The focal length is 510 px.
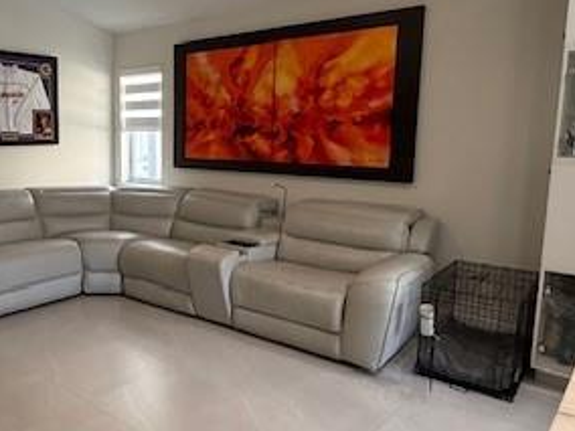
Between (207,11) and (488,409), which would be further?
(207,11)

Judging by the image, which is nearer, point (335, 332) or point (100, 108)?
point (335, 332)

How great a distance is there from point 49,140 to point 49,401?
3.09m

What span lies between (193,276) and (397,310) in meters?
1.35

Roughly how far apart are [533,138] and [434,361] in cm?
145

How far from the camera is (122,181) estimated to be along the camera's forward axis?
17.7ft

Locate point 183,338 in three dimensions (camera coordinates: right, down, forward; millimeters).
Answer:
(-708, 801, 3266)

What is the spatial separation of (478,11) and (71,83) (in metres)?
3.61

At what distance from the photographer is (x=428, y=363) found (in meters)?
3.05

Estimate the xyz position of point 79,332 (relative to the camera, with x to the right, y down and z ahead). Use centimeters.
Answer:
(-140, 78, 322)

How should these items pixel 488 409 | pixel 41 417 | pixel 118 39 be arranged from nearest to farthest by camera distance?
pixel 41 417, pixel 488 409, pixel 118 39

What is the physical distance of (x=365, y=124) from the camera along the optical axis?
3872 millimetres

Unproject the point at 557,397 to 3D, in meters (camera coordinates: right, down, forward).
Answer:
(1.33, 0.93, 2.98)

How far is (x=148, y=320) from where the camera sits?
140 inches

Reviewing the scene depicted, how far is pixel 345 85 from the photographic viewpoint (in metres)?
3.89

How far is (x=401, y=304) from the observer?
120 inches

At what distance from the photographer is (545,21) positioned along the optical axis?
327cm

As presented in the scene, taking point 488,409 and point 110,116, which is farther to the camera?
point 110,116

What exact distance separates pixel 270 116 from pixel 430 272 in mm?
1759

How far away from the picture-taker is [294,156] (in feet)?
13.8

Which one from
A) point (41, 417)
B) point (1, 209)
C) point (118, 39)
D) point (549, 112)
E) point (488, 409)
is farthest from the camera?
point (118, 39)

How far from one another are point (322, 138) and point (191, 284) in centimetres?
151

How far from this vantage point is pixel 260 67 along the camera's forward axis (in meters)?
4.24
